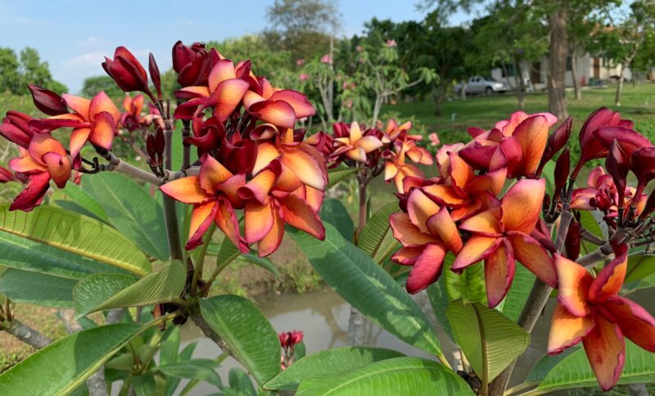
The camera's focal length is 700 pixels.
[request] From the camera, how far is pixel (x=291, y=191)? Give it in millimeters.
[reply] 595 mm.
[request] please estimate depth for pixel (x=521, y=214)
Give it in millimeters.
[reply] 522 mm.
[request] How far is the flower petal near (x=605, y=352) from where the picture was taken? Give it in millimeters.
[reply] 505 mm.
